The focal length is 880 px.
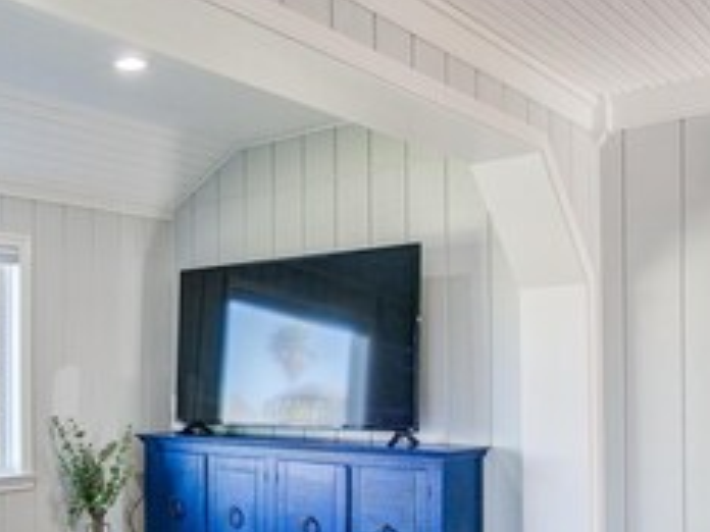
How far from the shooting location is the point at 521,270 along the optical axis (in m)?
3.82

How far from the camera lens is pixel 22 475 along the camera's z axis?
4.08m

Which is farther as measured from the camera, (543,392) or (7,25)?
(543,392)

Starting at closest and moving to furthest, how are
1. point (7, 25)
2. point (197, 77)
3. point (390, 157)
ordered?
point (7, 25) → point (197, 77) → point (390, 157)

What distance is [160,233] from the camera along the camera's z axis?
4995 millimetres

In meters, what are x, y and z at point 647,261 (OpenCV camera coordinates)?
(1.11, 0.01, 3.90)

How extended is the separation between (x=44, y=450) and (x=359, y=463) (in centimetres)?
163

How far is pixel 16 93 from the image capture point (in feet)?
11.5

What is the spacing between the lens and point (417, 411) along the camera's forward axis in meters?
4.05

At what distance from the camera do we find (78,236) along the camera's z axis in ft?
14.8

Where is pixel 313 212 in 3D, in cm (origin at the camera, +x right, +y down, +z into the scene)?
(-24, -26, 456)

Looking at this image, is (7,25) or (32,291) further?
(32,291)

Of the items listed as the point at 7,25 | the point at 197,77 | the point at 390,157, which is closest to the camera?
the point at 7,25

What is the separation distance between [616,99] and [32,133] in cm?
245

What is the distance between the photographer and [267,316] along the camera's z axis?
14.5 feet

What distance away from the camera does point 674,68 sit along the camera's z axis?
3.69 meters

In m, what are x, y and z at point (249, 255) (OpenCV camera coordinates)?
(-0.59, -0.05, 4.72)

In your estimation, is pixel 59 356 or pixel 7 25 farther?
pixel 59 356

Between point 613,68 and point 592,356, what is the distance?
3.55 feet

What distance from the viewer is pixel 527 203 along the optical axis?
141 inches

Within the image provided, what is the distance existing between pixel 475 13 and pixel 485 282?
148 cm

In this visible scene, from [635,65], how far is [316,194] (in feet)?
5.12

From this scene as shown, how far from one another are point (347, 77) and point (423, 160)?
189 cm
